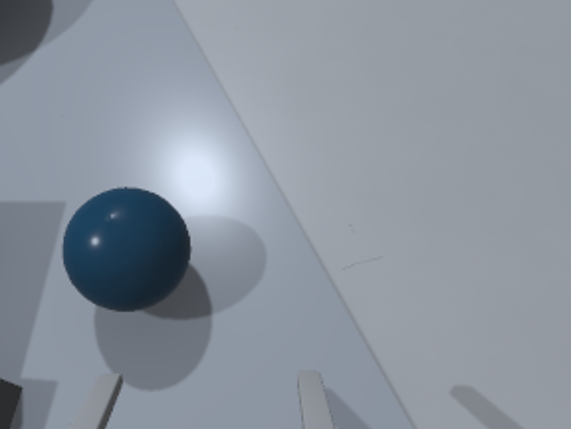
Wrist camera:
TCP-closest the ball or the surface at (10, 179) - The ball
